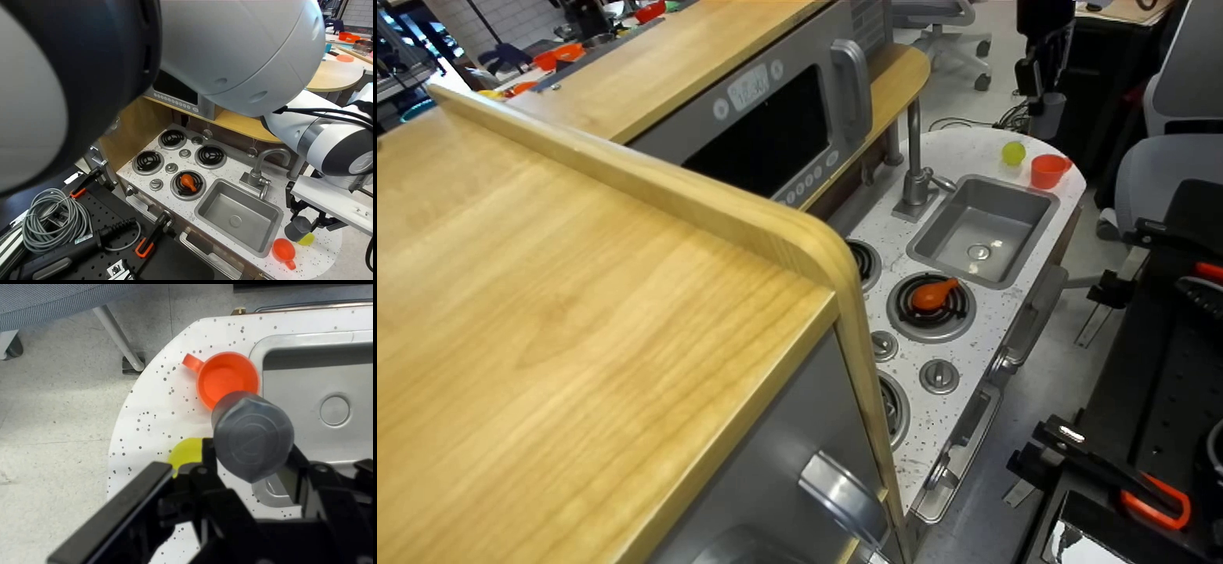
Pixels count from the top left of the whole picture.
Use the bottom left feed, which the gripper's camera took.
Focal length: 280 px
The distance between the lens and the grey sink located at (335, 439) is 14.3 inches.
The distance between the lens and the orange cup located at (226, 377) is 11.4 inches.
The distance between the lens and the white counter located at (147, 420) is 12.1 inches.
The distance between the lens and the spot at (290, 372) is 13.9 inches.
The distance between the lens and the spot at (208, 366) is 10.9 inches.
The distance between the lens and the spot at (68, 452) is 35.3 inches.
